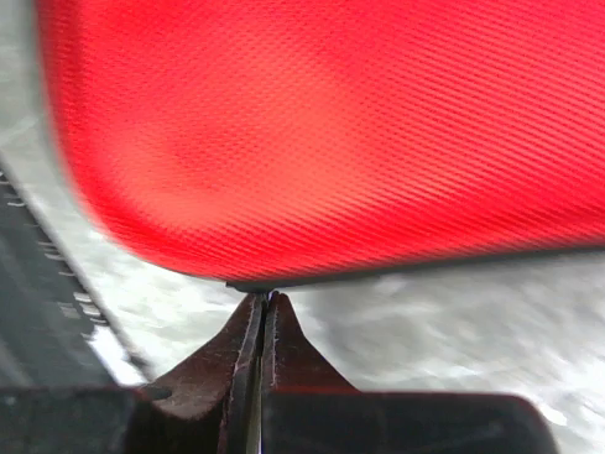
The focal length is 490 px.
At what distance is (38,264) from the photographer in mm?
204

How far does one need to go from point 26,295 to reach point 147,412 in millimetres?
202

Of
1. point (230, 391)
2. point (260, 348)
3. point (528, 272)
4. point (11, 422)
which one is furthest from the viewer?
point (528, 272)

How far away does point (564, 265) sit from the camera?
0.200 m

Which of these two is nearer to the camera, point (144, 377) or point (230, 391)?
point (230, 391)

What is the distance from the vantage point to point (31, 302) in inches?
8.08

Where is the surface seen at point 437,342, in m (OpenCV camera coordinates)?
(0.056, 0.048, 0.203)

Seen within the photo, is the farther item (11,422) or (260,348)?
(260,348)

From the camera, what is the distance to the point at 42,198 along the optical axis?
0.204 m

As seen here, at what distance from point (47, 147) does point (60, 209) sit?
26 mm

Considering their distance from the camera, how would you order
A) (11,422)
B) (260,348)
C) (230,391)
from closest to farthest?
(11,422)
(230,391)
(260,348)

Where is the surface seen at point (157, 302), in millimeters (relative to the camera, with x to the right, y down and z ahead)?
(-62, 32, 205)

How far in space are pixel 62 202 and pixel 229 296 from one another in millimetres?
82

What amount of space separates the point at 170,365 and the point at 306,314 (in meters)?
0.063

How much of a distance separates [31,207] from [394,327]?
0.532 ft

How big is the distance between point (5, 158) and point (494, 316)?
0.216 m

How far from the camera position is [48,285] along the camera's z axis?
0.672 ft

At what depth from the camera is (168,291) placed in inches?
8.05

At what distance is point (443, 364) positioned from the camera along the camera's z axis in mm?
204

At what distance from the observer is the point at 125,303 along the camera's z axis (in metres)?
0.206

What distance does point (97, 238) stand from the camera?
20.4cm

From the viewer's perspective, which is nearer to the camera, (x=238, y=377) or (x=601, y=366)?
(x=238, y=377)

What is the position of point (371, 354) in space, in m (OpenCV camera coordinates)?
(0.029, 0.054, 0.204)
